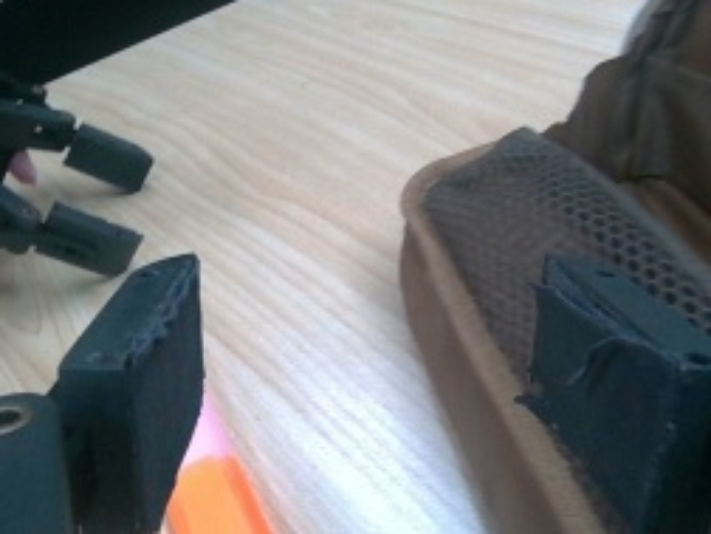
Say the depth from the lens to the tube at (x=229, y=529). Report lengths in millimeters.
165
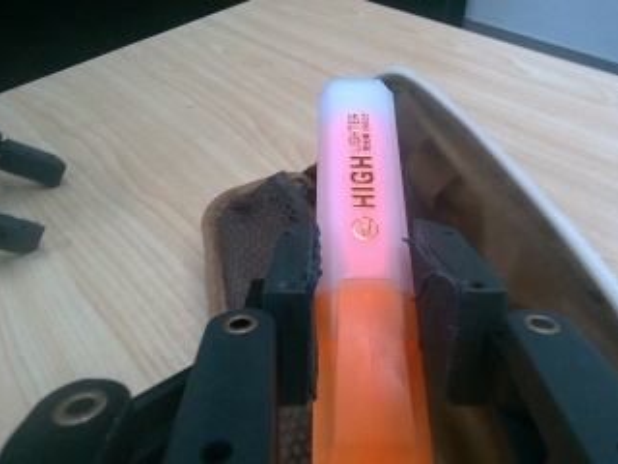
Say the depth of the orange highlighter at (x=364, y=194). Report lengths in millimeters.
109
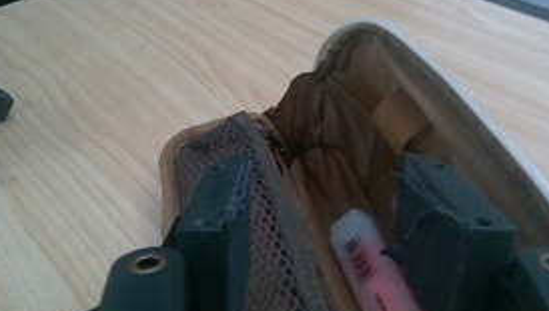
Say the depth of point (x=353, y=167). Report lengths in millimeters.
243
